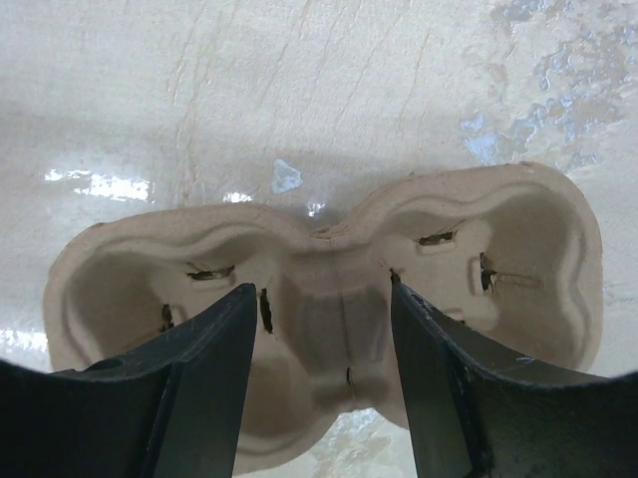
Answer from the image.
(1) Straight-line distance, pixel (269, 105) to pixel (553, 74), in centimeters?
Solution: roughly 15.9 cm
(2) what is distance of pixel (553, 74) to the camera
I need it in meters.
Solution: Somewhere near 0.216 m.
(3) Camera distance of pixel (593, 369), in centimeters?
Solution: 24.0 cm, roughly.
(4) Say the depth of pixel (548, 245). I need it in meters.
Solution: Close to 0.161 m.
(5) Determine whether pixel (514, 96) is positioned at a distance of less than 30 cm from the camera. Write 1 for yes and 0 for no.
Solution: 1
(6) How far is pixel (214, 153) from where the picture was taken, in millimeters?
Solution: Roughly 200 mm from the viewpoint.
